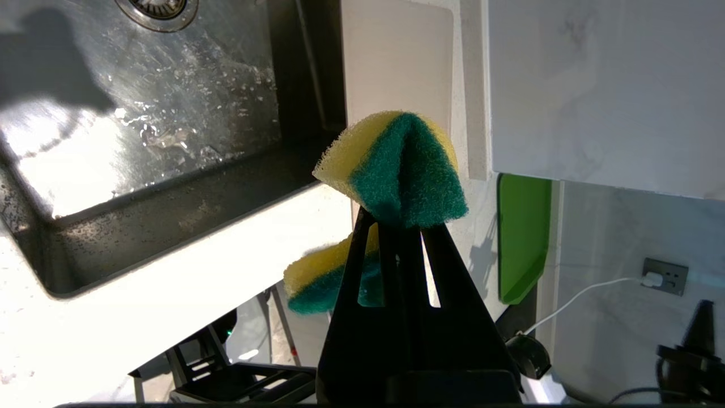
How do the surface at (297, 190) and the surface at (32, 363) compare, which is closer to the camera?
The surface at (32, 363)
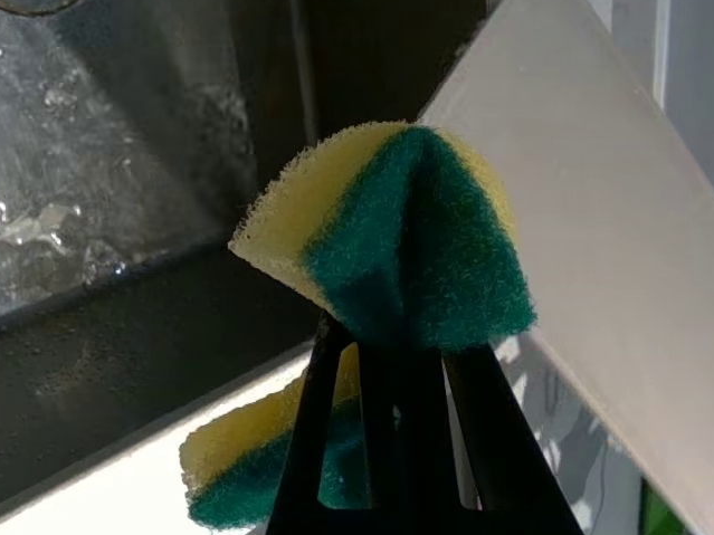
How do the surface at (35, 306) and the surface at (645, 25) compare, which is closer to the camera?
The surface at (35, 306)
